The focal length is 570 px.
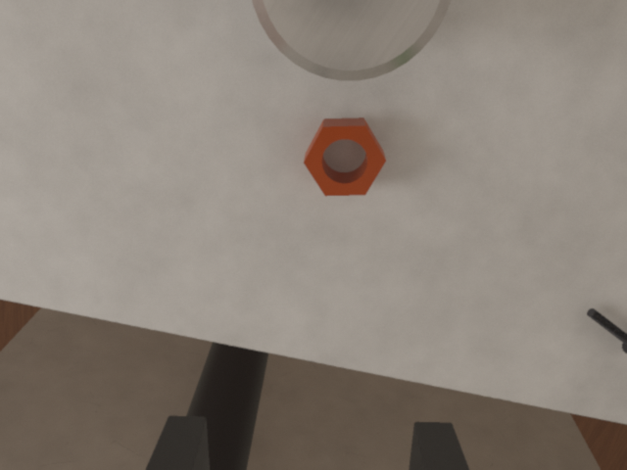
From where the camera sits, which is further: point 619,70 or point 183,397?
point 183,397

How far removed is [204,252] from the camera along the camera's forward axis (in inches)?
13.95

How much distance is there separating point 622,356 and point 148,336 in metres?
0.61

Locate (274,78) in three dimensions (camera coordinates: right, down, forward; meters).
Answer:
(-0.021, -0.085, 0.311)

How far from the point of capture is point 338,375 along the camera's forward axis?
0.81 metres

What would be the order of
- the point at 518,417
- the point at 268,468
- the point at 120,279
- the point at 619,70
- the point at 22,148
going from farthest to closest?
the point at 518,417 > the point at 268,468 > the point at 120,279 > the point at 22,148 > the point at 619,70

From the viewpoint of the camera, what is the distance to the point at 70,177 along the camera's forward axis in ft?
1.11

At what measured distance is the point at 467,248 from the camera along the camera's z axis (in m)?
0.35

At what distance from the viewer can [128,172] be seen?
0.34 m

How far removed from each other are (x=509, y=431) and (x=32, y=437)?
59.1cm

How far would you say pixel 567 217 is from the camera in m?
0.34

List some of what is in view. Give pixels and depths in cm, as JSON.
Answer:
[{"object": "bolt", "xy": [608, 327], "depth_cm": 35.3}, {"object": "nut", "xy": [344, 179], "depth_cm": 31.8}]

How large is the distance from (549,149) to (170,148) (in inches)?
8.42

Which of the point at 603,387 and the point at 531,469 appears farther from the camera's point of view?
the point at 531,469

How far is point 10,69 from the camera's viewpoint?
31.5cm

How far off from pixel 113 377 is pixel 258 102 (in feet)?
1.69

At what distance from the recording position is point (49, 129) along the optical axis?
0.33 m

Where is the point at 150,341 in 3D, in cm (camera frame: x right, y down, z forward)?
(-22.5, 14.7, 79.1)
